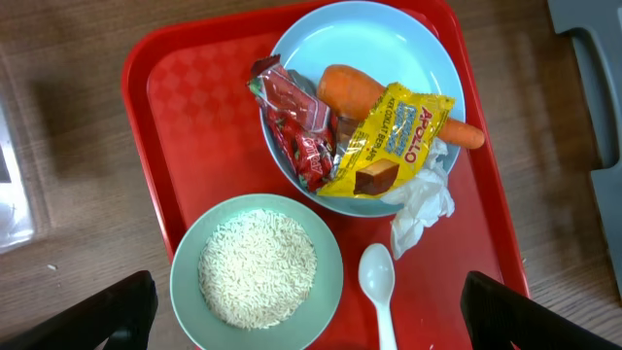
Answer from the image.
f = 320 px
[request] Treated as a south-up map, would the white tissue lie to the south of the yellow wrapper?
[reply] no
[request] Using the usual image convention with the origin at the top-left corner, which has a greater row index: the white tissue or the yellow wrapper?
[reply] the white tissue
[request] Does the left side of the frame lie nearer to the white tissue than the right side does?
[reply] no
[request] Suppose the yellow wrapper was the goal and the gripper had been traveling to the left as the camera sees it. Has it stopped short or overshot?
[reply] overshot
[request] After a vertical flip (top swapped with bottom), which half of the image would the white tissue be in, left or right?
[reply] right
